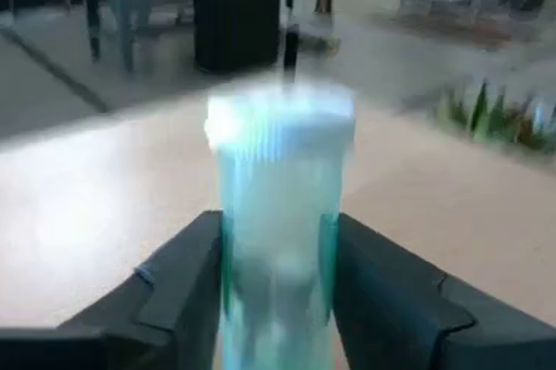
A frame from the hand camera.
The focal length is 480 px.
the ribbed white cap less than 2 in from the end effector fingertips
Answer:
yes
